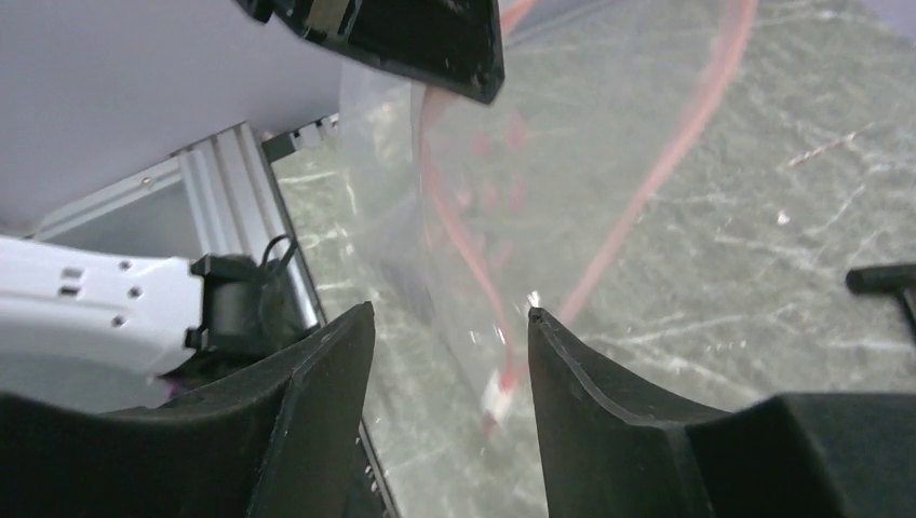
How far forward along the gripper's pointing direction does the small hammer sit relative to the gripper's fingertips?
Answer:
158 mm
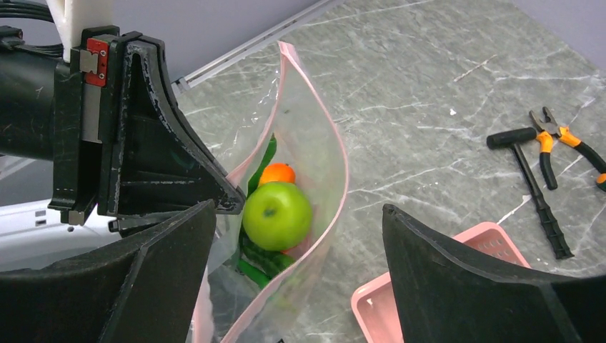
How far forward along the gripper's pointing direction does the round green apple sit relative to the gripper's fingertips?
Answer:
95 mm
